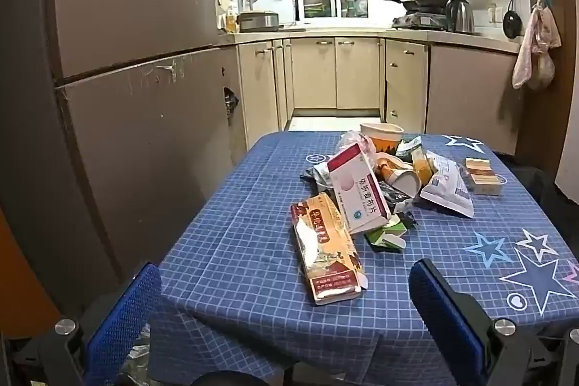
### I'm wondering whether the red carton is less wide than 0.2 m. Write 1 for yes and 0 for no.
1

